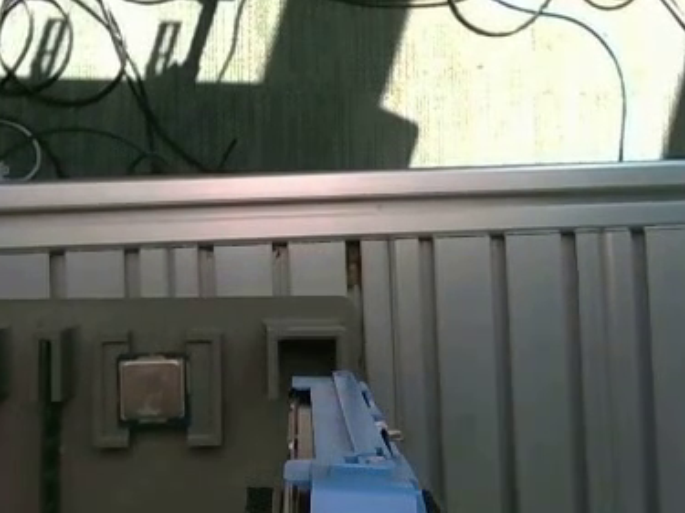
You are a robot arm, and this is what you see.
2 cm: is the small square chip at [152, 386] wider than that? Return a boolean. true
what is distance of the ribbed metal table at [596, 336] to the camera 40.0 cm
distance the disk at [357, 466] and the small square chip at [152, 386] 25.2 cm
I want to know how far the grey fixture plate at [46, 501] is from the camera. 36.4 cm
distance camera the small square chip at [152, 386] 36.6 cm
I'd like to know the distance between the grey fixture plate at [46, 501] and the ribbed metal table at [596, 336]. 30.5 cm
